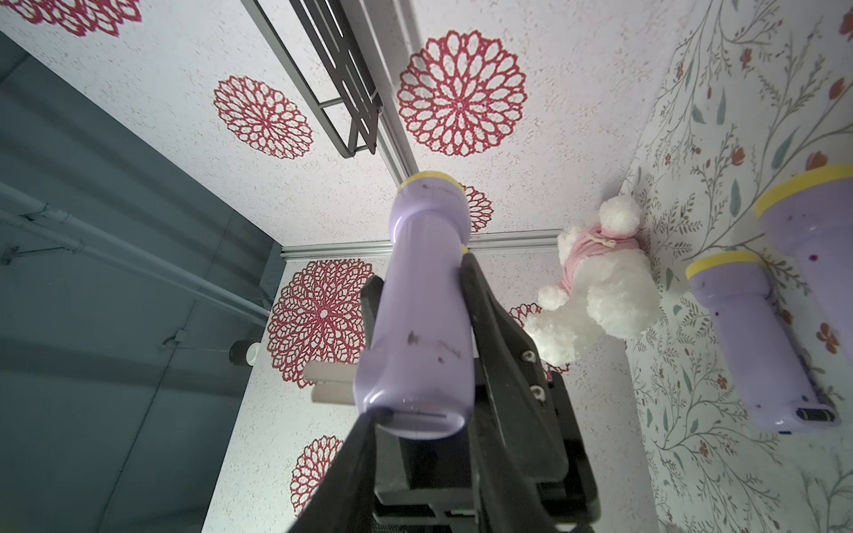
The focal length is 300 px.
In a straight line, how far is the plush toy from the fingertips (cm)? -> 33 cm away.
